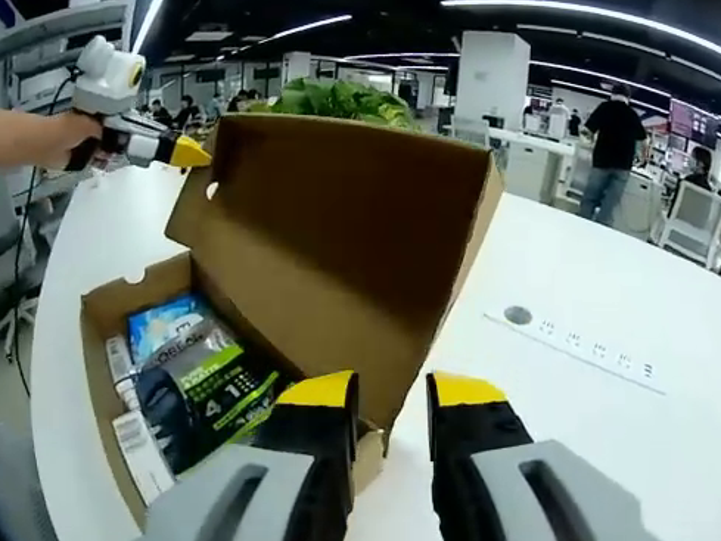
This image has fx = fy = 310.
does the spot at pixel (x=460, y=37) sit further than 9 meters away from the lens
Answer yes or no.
No.
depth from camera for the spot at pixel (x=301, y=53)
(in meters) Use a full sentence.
The camera is separated from the spot at pixel (x=301, y=53) by 5.15 meters.
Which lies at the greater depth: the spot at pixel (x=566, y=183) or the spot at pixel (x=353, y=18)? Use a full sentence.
In terms of distance to the camera, between the spot at pixel (x=566, y=183) and the spot at pixel (x=353, y=18) the larger belongs to the spot at pixel (x=353, y=18).
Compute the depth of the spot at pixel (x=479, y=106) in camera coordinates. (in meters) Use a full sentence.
The range from the camera to the spot at pixel (x=479, y=106) is 4.58 meters.
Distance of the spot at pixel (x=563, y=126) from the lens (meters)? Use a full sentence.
Relative to the camera, the spot at pixel (x=563, y=126) sits at a depth of 3.92 meters.
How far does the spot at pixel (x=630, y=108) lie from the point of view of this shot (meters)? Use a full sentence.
Looking through the camera, the spot at pixel (x=630, y=108) is about 1.46 meters away.
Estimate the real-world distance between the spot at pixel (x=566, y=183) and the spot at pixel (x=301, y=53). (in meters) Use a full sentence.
Between the spot at pixel (x=566, y=183) and the spot at pixel (x=301, y=53), the distance is 5.58 meters.
